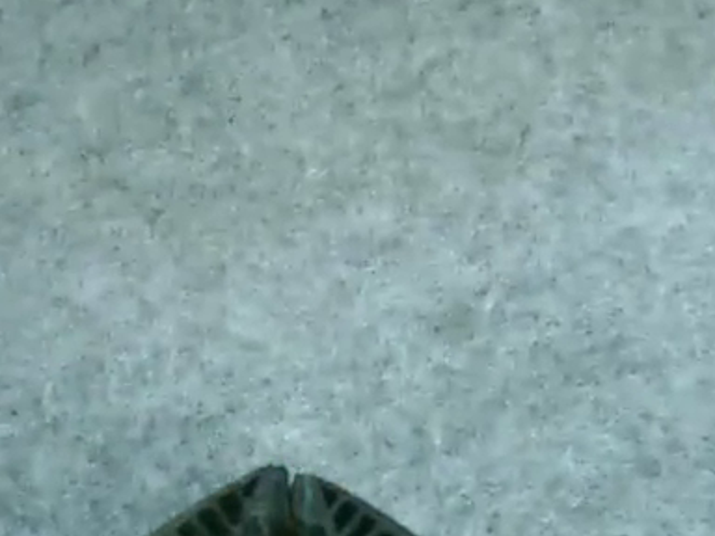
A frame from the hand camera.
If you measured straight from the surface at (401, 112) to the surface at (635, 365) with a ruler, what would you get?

8.1cm

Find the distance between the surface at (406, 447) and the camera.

17.1cm

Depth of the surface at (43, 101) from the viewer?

21.8cm

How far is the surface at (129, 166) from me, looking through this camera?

20.7cm

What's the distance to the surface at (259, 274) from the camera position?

19.1cm

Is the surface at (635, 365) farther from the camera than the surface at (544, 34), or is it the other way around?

The surface at (544, 34)

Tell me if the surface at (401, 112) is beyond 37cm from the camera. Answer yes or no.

No

